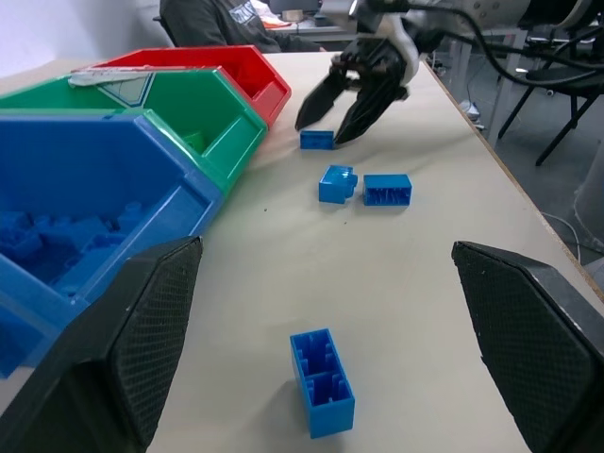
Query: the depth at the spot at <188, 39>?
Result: 0.990 m
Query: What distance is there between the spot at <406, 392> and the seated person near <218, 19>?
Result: 1.097 m
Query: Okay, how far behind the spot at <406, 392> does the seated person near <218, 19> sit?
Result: 0.853 m
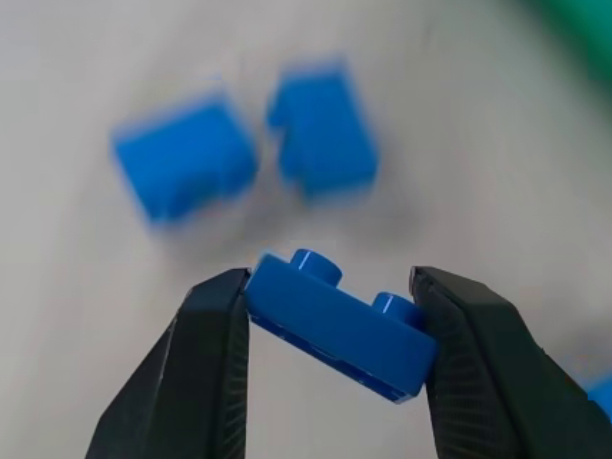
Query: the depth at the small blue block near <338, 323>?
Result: 0.088 m
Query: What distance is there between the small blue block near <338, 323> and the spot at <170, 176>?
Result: 0.081 m
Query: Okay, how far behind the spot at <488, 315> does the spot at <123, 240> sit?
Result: 0.088 m
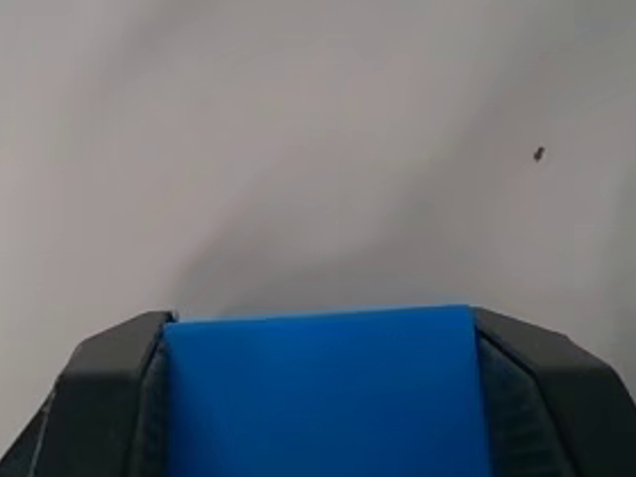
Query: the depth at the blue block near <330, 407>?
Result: 0.086 m
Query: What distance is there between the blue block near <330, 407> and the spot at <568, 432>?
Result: 0.024 m
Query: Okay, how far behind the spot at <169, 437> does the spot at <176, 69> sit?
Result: 0.051 m
